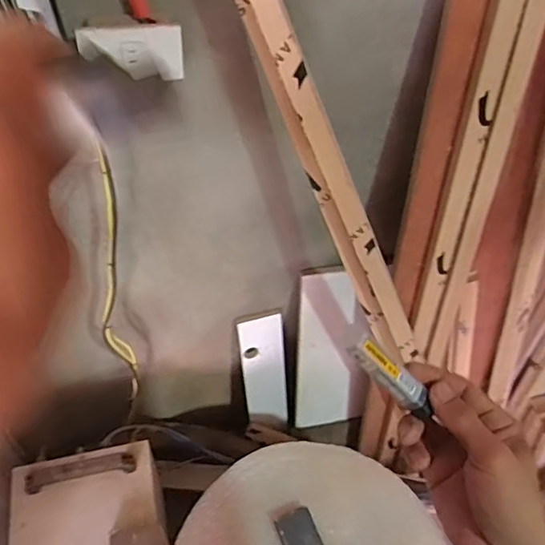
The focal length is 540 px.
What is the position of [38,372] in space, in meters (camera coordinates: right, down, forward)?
(-0.498, 0.212, 1.137)

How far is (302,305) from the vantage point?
1213 mm

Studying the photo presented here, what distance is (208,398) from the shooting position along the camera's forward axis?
4.723 feet

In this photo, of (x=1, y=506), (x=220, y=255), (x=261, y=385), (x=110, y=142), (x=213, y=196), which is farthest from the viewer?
(x=261, y=385)

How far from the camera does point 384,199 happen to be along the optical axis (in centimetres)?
100.7

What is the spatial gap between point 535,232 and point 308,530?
68.7cm

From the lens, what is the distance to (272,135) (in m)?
0.858

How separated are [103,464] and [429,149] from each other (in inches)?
33.14

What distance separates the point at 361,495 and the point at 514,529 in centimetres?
70.6

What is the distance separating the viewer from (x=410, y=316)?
1.100 metres

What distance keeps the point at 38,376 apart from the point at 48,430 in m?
0.173

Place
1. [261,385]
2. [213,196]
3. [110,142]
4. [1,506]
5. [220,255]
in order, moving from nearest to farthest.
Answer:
[110,142] < [213,196] < [220,255] < [1,506] < [261,385]

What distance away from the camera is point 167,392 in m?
1.383

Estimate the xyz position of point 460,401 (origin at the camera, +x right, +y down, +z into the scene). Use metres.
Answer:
(0.143, 0.098, 0.407)

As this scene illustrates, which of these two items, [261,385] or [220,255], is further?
[261,385]

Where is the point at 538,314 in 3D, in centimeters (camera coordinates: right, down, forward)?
(65.5, 10.4, 132.0)

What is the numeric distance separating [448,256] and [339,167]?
36.9 cm

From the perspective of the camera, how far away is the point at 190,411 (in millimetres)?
1446

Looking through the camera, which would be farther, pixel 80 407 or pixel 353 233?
pixel 80 407

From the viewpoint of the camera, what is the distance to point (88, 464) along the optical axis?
104.5 centimetres

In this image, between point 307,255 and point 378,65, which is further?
point 307,255

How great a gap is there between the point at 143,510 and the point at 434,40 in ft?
3.137

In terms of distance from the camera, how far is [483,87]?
80.4cm
